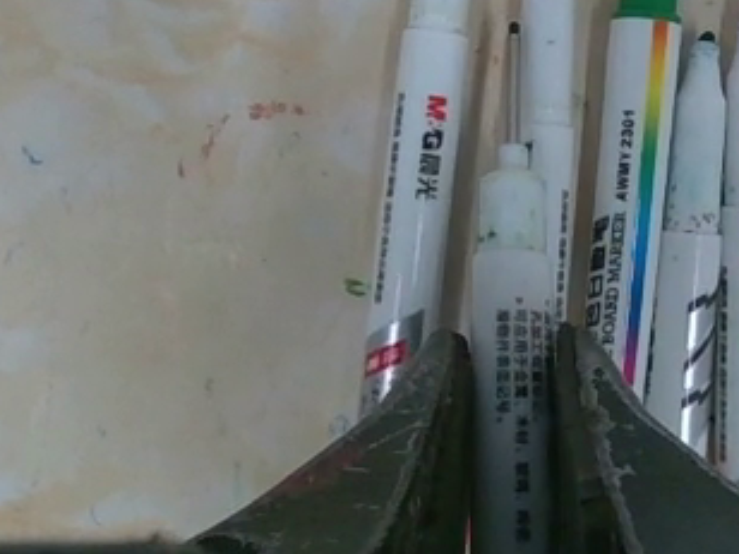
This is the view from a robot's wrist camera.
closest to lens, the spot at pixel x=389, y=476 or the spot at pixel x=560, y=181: spot at pixel x=389, y=476
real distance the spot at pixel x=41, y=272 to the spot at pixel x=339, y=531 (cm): 9.3
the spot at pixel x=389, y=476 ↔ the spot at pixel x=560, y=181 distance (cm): 7.2
